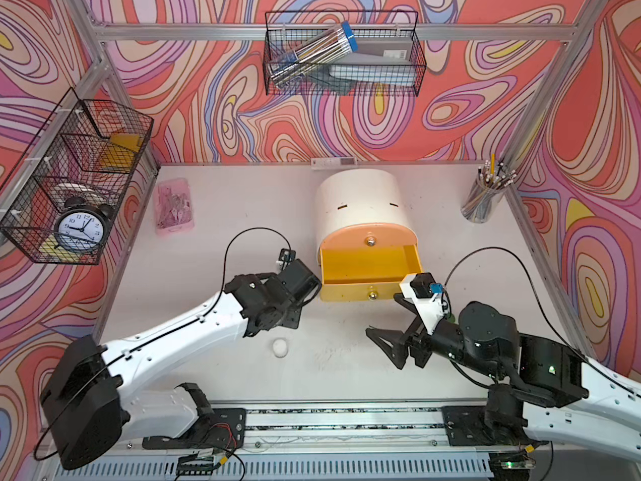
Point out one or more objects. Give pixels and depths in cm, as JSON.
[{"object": "small white display device", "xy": [316, 164], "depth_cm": 121.4}, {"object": "pink plastic tray", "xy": [174, 215], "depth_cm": 107.3}, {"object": "white box in basket", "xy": [374, 61], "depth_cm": 90.1}, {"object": "tube of pencils blue cap", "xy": [299, 61], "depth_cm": 81.0}, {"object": "clear cup of brushes", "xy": [484, 196], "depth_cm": 100.4}, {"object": "black alarm clock", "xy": [80, 228], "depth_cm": 68.8}]
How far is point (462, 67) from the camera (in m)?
1.015
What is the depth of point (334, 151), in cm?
123.9
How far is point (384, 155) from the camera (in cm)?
124.4
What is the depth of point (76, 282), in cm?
87.4
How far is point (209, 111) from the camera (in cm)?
111.2
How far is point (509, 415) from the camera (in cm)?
64.3
